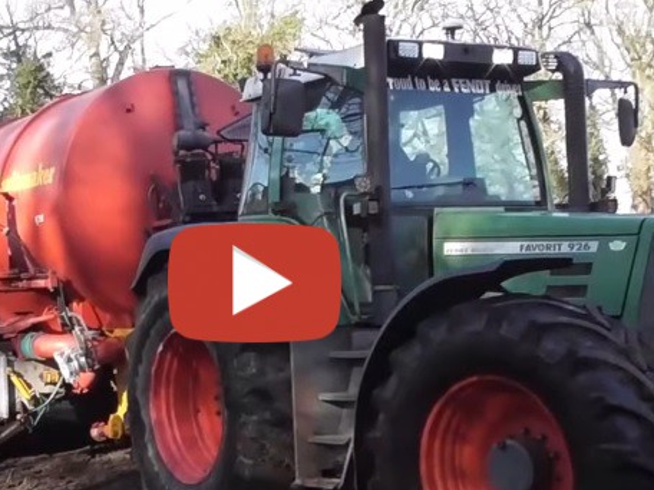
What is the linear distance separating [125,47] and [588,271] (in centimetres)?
2461

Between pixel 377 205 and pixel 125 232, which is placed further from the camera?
pixel 125 232

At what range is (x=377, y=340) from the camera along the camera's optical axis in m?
5.12

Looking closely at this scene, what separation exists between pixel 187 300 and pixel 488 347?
226cm

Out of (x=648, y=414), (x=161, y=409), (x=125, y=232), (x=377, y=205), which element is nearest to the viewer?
(x=648, y=414)

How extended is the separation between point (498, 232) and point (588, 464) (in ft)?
4.61

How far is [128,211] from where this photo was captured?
27.2 feet

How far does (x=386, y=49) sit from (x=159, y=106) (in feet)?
10.2

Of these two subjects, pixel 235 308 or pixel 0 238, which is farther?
pixel 0 238

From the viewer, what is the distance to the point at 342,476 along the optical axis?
540 centimetres

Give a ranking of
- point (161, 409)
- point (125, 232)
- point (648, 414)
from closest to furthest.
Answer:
1. point (648, 414)
2. point (161, 409)
3. point (125, 232)

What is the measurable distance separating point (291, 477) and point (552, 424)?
5.63 ft

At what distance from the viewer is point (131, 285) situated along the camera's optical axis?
26.3 feet

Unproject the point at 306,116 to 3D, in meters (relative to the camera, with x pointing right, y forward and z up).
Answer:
(-0.10, 6.14, 0.62)

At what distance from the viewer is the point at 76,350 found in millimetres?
8405

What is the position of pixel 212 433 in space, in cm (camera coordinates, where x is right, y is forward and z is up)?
(-62, 678, -103)

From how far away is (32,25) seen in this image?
2895 centimetres

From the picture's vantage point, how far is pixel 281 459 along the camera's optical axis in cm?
594

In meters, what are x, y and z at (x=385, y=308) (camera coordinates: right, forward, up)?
(0.26, 5.66, -0.29)

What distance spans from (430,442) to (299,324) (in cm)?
110

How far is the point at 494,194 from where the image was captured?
6039 mm

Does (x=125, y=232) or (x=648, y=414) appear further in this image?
(x=125, y=232)

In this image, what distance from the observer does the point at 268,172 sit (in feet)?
20.5
